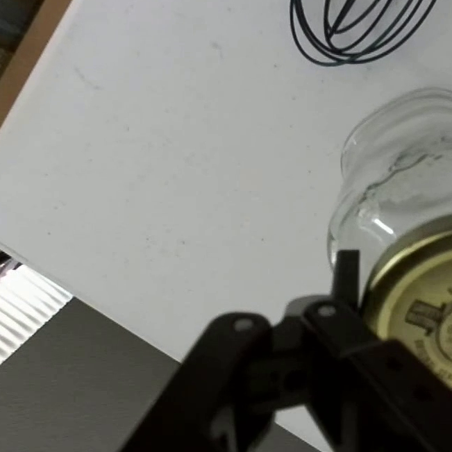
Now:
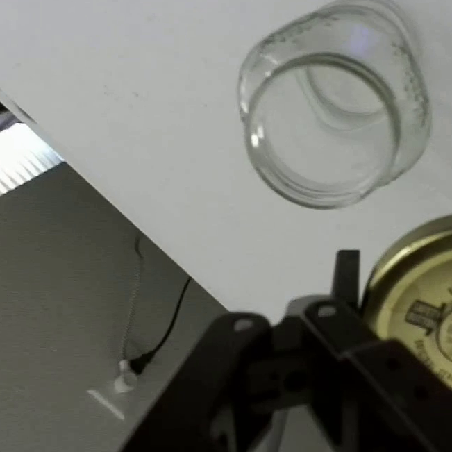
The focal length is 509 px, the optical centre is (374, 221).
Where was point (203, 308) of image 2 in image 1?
hidden
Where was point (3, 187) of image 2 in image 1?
[32, 322]
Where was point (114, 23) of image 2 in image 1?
[144, 171]
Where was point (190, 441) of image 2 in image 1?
on the gripper
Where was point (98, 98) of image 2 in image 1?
[136, 253]
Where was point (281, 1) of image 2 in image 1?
[328, 114]
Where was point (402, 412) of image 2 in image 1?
on the gripper
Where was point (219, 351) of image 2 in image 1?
on the gripper
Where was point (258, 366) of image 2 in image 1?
on the gripper
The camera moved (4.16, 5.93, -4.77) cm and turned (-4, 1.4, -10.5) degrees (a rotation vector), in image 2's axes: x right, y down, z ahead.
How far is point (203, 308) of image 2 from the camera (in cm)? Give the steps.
In image 1: hidden, so can't triangulate
Depth ≈ 100.7 cm
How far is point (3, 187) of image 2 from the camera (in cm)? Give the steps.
In image 1: (32, 322)
Lens distortion: small
Corrected for the turn = (32, 322) rotated by (4, -1.4, 10.5) degrees = (7, 222)
Shift in y = 222 - 187 = 35 px
Pixels from centre = 222 - 221 = 1 px
Depth = (focal length · move down - pixels from centre · move ahead) / shift = (509 · 5.93 - 1 · (-4.77)) / 35 = (3018.37 - (-4.77)) / 35 = 3023.14 / 35 = 86.4 cm
